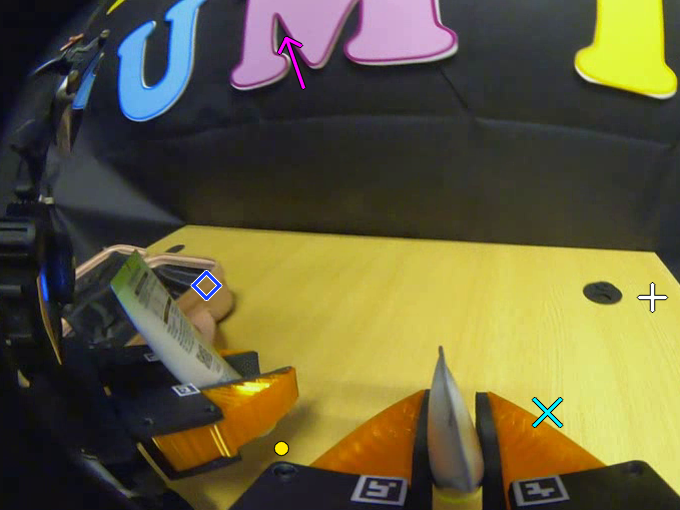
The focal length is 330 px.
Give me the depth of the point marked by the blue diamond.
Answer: around 15.6 in
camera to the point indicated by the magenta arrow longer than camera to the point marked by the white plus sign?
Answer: yes
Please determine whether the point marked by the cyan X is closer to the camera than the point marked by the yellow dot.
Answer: yes
